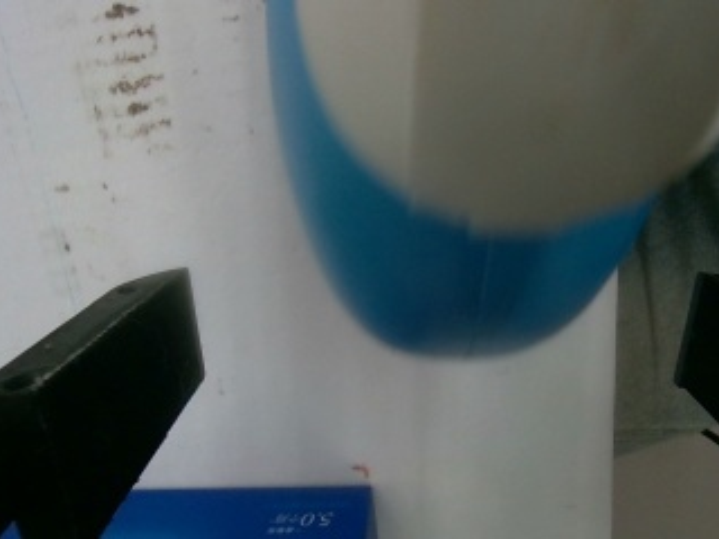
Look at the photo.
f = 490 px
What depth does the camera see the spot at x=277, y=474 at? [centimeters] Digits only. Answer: 29.0
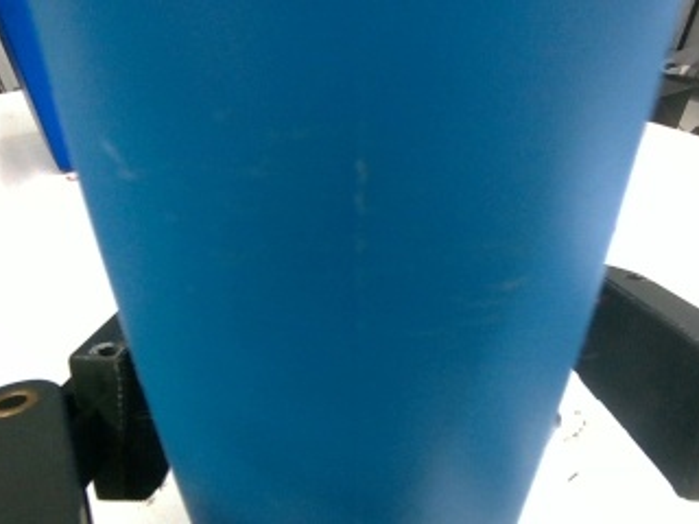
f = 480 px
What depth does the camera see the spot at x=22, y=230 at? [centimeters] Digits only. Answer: 24.5
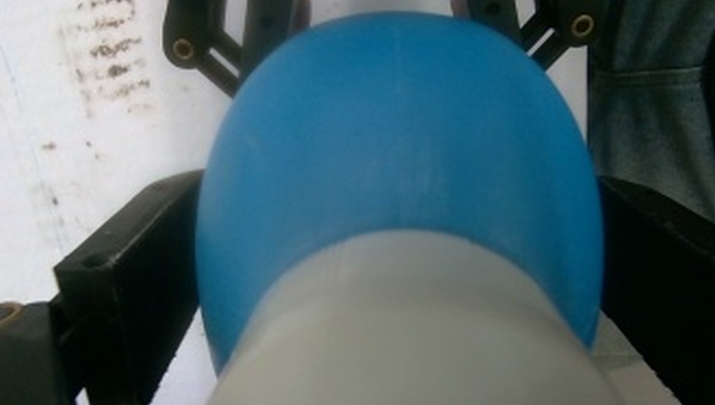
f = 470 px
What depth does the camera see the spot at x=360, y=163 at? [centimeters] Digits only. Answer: 6.9
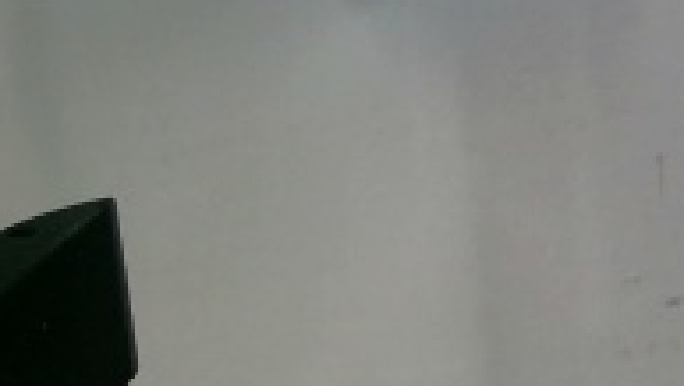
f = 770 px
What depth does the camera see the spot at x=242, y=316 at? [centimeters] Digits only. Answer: 28.3
